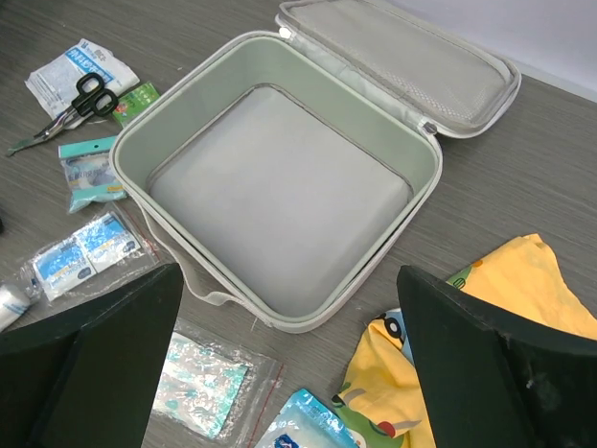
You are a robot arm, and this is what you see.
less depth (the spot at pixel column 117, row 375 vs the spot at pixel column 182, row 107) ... the spot at pixel column 117, row 375
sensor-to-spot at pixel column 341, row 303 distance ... 31.8 cm
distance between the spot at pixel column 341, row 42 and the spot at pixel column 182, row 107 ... 17.5 cm
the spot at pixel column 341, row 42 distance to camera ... 37.7 cm
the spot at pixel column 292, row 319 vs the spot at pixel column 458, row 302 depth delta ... 19.1 cm
